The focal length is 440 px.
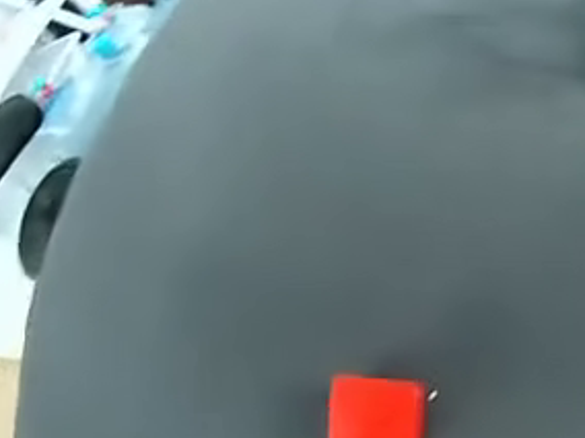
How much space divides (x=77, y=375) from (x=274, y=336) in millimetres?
139

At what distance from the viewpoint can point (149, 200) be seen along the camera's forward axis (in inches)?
10.21

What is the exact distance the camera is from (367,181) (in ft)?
0.68

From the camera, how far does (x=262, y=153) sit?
23.8cm

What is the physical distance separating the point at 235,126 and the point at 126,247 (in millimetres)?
95

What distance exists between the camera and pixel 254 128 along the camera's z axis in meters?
0.25

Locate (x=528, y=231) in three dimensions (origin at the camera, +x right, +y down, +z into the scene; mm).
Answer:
(100, 2, 168)

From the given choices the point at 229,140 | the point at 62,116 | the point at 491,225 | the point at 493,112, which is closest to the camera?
the point at 491,225

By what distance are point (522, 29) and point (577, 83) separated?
5.1 cm

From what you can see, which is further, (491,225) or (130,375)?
(130,375)

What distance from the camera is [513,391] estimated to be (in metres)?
0.14

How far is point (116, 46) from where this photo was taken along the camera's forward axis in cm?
100.6

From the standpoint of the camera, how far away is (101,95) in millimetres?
1071

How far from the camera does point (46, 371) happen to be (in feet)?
0.81

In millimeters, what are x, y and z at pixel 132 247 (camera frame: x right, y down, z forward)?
(-97, 13, 249)

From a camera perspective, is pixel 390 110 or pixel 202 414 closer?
pixel 202 414

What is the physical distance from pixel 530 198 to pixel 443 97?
0.237 feet

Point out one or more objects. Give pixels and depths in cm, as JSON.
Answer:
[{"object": "red cube", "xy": [377, 420], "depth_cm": 13.4}]
